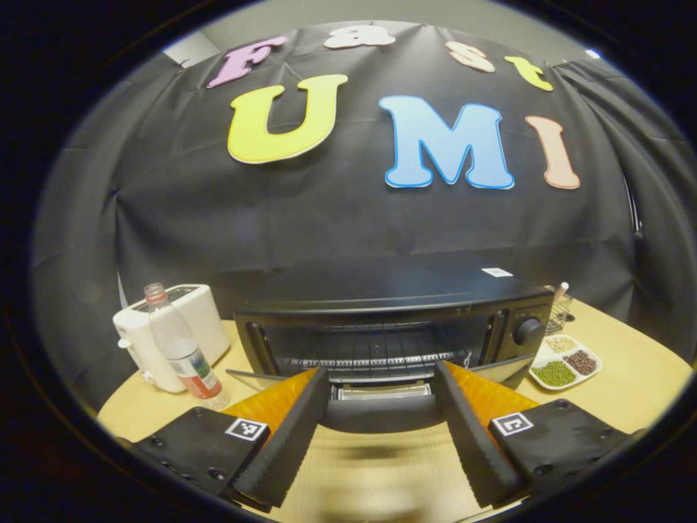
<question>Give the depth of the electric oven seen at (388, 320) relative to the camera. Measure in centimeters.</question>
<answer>The camera is separated from the electric oven seen at (388, 320) by 19.7 cm.</answer>
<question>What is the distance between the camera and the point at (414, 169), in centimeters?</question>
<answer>From the lens, the point at (414, 169) is about 50.1 cm away.</answer>
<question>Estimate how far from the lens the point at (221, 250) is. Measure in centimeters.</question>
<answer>Relative to the camera, the point at (221, 250) sits at a depth of 55.4 cm.</answer>
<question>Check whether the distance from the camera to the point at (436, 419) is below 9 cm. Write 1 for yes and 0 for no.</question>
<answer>0</answer>
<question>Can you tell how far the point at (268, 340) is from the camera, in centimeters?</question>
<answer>The distance between the lens and the point at (268, 340) is 23.6 cm.</answer>
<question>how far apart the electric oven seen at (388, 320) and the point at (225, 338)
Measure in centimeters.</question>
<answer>Taking depth into account, the electric oven seen at (388, 320) and the point at (225, 338) are 42.4 cm apart.</answer>
